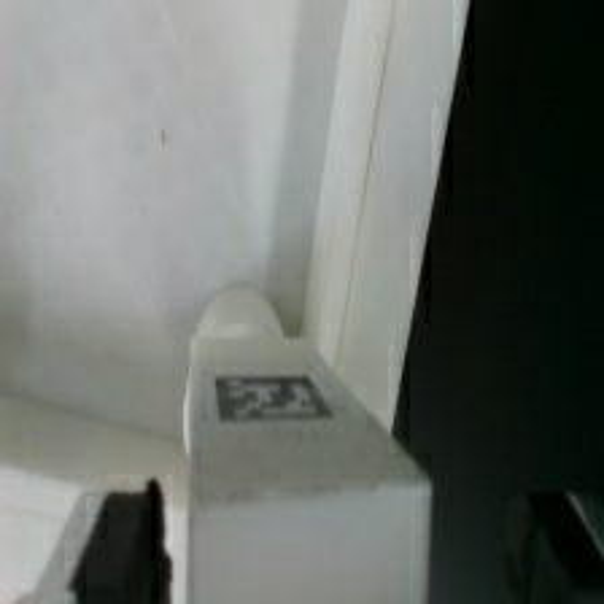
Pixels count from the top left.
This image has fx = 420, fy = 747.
(1) Checking: how far is point (435,41) from my camera right now in centimetres? Write numbers in words.
Solution: twelve centimetres
(2) How far does the camera sit from point (397,349) in centimetres? Write numbers in words.
Solution: thirteen centimetres
(3) Tell me the distance from the viewpoint to point (289,230). Report lengths in centimetres. Write numbers in words.
Solution: fourteen centimetres
(4) distance from camera to point (165,39) in centimetres? Write numbers in words.
Solution: thirteen centimetres
(5) So how far is point (176,494) from point (149,289) in centimetres? Write numbers in words.
Solution: four centimetres
(6) Estimate the distance from the camera to point (149,289). Report lengths in centimetres. Write numbers in words.
Solution: fourteen centimetres
(7) Please report the distance between the lens and point (130,71). Report lengths in centimetres. Write numbers in words.
Solution: thirteen centimetres
